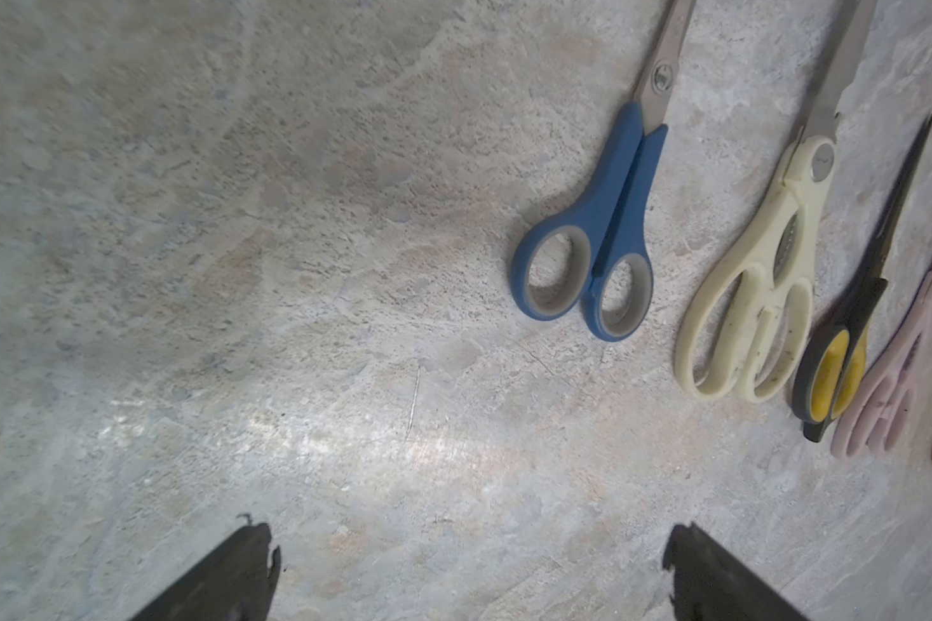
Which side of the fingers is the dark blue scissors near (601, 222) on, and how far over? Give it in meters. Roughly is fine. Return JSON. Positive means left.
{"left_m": -0.05}
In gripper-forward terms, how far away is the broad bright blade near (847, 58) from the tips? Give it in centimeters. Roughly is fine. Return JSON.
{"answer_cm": 15}
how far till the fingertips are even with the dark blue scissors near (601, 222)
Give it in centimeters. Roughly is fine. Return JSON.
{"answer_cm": 9}
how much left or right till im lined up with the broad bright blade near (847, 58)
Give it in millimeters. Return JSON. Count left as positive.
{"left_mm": -163}
